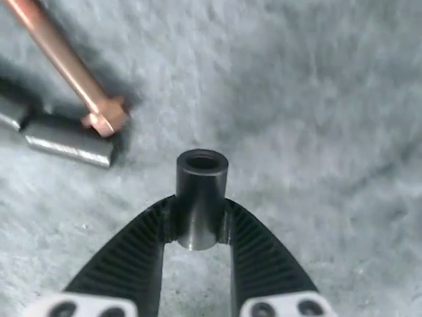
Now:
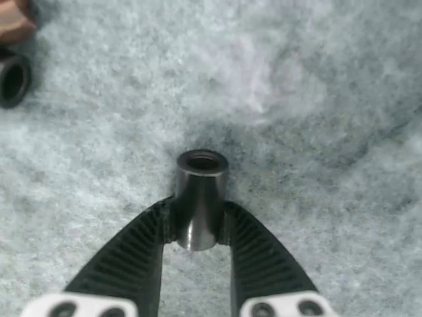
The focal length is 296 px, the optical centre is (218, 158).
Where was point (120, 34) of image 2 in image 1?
[186, 114]
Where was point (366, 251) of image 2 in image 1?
[368, 250]
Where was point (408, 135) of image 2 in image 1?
[399, 171]
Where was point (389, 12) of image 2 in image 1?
[383, 91]
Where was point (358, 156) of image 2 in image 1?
[361, 186]
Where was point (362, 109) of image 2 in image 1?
[364, 155]
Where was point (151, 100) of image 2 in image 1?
hidden
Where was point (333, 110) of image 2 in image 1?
[342, 156]
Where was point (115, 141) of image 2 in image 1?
hidden
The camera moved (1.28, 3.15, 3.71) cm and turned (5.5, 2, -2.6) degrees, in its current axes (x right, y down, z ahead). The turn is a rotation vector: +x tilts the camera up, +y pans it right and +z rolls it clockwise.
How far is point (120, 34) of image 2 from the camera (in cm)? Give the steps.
In image 1: (186, 114)
Lens distortion: small
With the camera's turn undone = (186, 114) rotated by (-5.5, -2, 2.6) degrees = (177, 141)
Shift in y = 141 - 34 = 107 px
Pixels from centre = 141 - 158 = -17 px
Depth = (focal length * move down - pixels from centre * move ahead) / shift = (296 * 3.15 - (-17) * 3.71) / 107 = (932.4 - (-63.07)) / 107 = 995.47 / 107 = 9.3 cm
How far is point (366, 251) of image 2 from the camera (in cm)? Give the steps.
In image 1: (368, 250)
Lens distortion: small
With the camera's turn undone = (368, 250) rotated by (-5.5, -2, 2.6) degrees = (355, 287)
Shift in y = 287 - 251 = 36 px
Pixels from centre = 287 - 158 = 129 px
Depth = (focal length * move down - pixels from centre * move ahead) / shift = (296 * 3.15 - 129 * 3.71) / 36 = (932.4 - 478.59) / 36 = 453.81 / 36 = 12.6 cm
